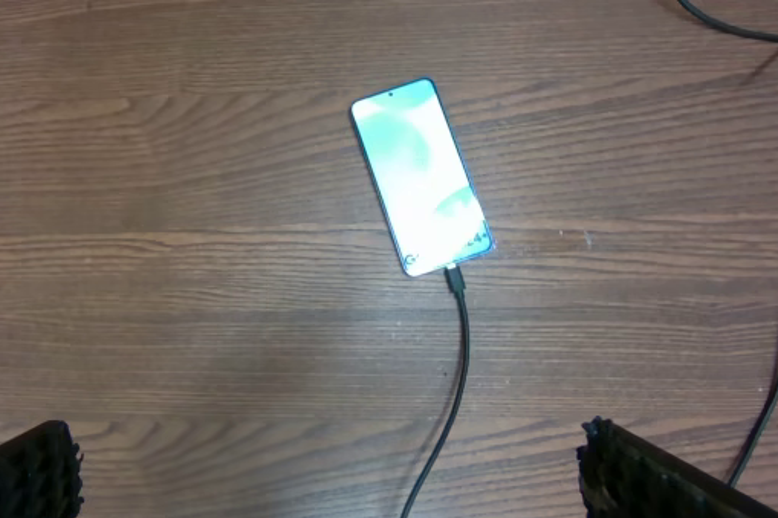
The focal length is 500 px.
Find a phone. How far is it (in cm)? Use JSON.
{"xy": [428, 197], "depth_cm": 40.9}
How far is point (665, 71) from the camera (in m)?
0.416
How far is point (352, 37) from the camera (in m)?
0.435
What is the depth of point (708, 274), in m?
0.399
